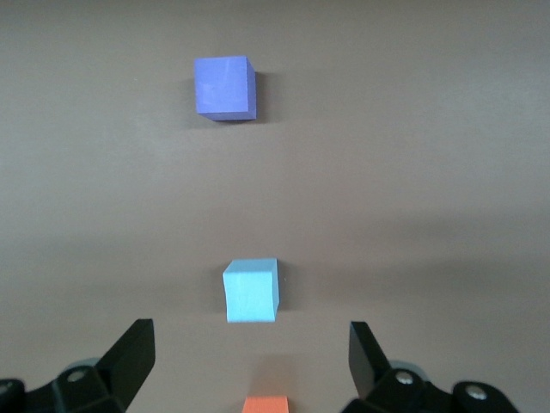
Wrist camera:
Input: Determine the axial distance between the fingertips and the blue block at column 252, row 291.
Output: 0.224 m.
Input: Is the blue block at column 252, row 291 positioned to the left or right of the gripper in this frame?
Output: Left.
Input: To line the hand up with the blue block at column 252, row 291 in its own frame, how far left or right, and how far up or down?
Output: Left: 0.017 m; down: 0.065 m.
